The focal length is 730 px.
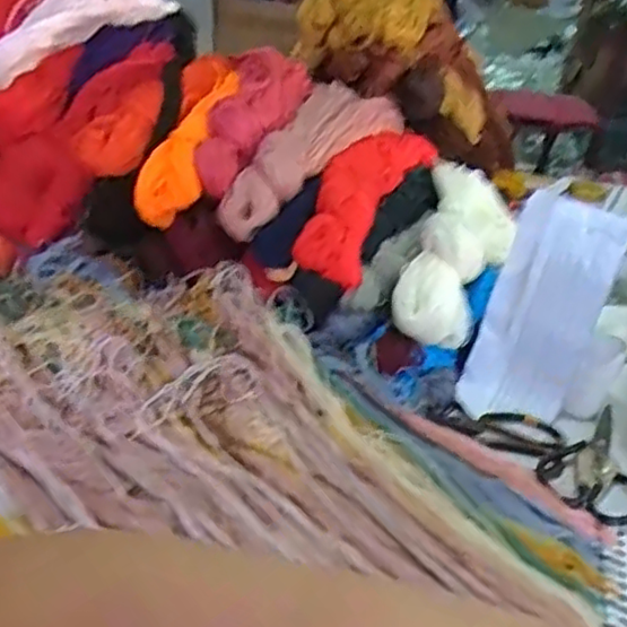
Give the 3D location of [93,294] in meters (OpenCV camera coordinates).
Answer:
(-0.258, -0.022, 0.875)

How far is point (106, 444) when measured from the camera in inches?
28.76

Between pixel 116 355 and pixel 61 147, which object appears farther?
pixel 61 147

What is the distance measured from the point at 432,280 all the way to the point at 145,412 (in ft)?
1.108

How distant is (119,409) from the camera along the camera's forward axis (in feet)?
2.469

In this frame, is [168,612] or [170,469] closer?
[168,612]

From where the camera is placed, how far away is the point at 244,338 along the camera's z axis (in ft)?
2.640

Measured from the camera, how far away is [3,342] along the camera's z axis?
80.9 centimetres

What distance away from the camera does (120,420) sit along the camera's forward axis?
74.4 cm

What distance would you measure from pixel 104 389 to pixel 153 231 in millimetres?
188

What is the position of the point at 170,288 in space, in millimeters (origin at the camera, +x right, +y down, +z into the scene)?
(-162, -27, 843)

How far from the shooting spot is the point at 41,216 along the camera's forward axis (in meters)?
0.919

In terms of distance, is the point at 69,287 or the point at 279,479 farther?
the point at 69,287

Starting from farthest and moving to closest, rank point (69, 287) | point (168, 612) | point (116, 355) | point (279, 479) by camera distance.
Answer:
1. point (69, 287)
2. point (116, 355)
3. point (279, 479)
4. point (168, 612)

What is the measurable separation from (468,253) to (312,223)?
0.601 ft

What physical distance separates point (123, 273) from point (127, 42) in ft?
0.961

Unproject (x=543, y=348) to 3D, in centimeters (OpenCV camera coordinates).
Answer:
(26.6, 4.0, 83.4)

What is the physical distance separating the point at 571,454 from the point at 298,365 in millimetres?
308

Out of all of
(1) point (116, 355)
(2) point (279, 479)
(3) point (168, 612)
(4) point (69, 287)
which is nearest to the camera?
(3) point (168, 612)

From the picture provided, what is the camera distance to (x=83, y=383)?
786 millimetres

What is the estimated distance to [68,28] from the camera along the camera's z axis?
97.5 centimetres

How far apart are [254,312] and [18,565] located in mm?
523

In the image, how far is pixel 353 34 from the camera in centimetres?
114.2
